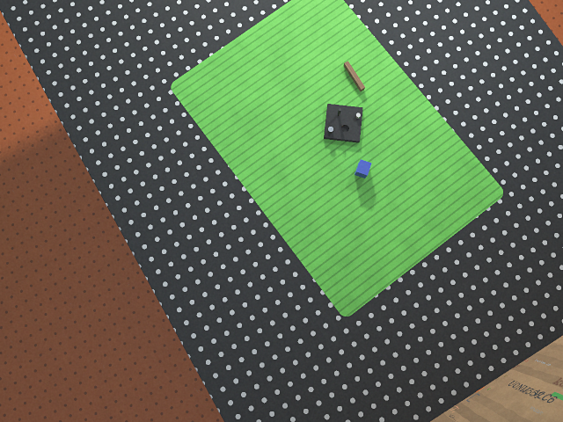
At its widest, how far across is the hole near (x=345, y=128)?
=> about 1.7 cm
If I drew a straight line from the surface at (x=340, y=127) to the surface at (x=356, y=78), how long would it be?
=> about 12.0 cm
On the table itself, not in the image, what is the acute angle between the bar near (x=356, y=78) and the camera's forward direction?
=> about 29°
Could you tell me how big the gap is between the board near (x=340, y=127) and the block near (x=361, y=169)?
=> about 4.6 cm
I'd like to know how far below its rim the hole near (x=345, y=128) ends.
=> about 0.6 cm
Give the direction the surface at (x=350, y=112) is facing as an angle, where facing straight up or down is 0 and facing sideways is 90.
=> about 1°
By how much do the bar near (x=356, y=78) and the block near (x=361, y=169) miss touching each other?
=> about 16.5 cm
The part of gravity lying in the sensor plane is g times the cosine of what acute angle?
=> about 81°
